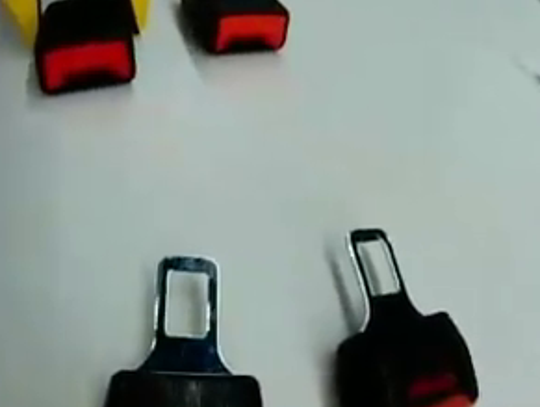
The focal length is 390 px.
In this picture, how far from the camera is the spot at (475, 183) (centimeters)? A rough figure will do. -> 23 centimeters.
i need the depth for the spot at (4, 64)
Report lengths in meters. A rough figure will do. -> 0.19 meters.
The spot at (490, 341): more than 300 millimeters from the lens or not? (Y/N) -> N.
